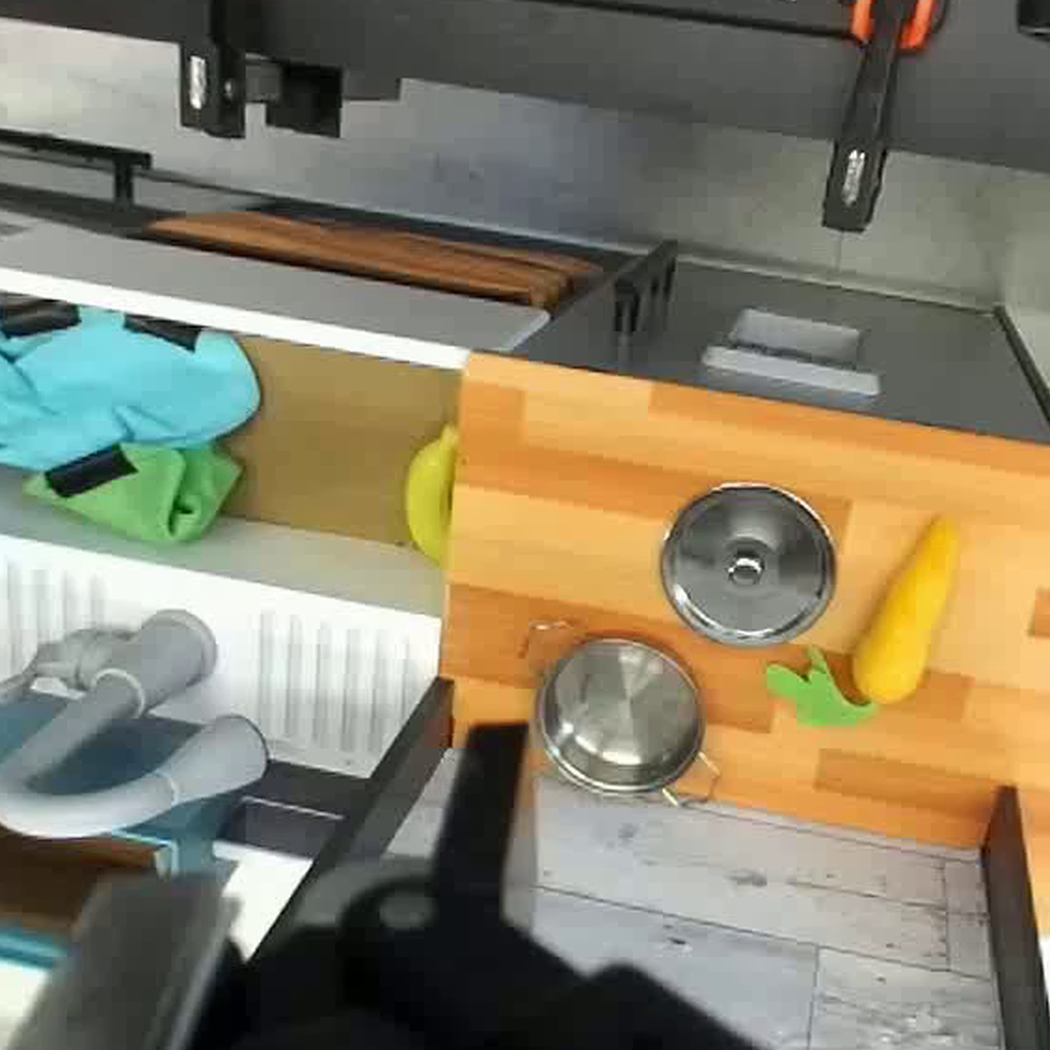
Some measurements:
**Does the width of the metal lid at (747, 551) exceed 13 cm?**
no

